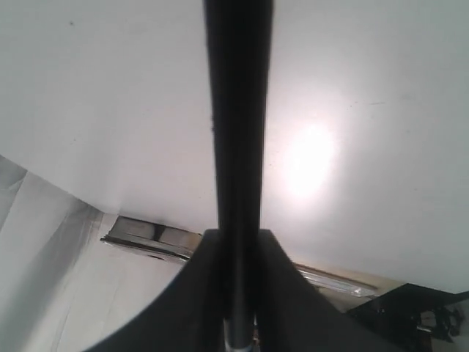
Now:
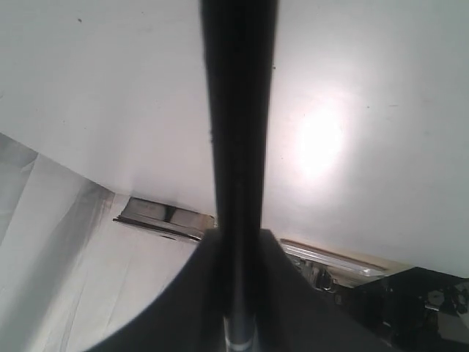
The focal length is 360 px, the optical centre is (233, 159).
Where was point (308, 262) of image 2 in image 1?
hidden
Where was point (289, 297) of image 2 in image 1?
on the gripper
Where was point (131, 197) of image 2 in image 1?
[119, 216]
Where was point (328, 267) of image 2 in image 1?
[319, 288]
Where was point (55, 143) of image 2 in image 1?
[45, 158]
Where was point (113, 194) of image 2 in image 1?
[101, 214]
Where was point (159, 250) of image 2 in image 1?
[147, 273]
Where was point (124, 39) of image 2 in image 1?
[121, 43]
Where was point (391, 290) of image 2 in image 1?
[383, 310]
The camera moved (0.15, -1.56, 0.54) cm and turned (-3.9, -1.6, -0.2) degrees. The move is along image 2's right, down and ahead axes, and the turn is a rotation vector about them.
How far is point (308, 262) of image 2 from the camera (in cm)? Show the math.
In image 1: hidden, so can't triangulate
Depth by eye ≈ 122.1 cm
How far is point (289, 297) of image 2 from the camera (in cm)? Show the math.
In image 1: it moves with the camera, so can't triangulate
Depth by eye ≈ 7.8 cm
